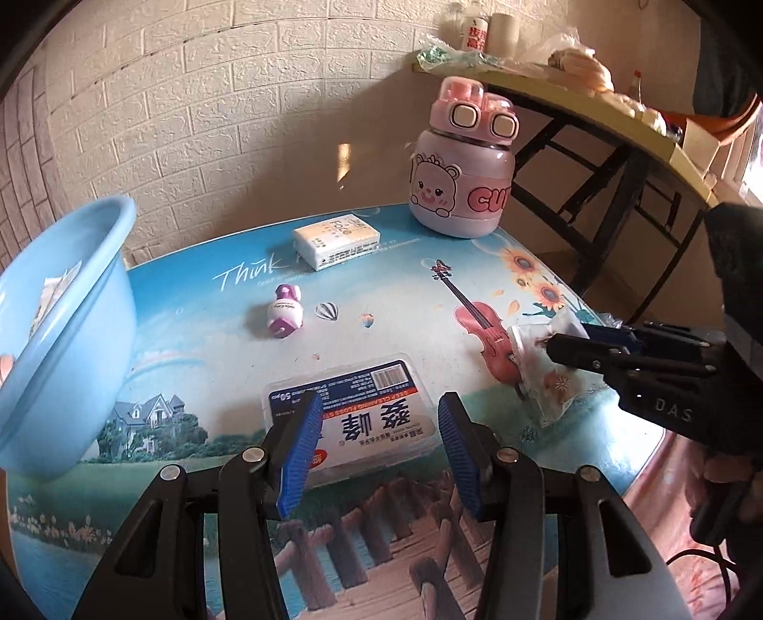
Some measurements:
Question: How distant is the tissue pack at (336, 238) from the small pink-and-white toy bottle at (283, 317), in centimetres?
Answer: approximately 8.5cm

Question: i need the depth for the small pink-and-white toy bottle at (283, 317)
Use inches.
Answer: approximately 7.1in

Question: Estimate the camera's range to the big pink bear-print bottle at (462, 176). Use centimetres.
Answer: approximately 23.0cm

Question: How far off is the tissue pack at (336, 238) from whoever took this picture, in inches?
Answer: approximately 9.0in

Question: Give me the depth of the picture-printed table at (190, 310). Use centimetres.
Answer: approximately 19.6cm

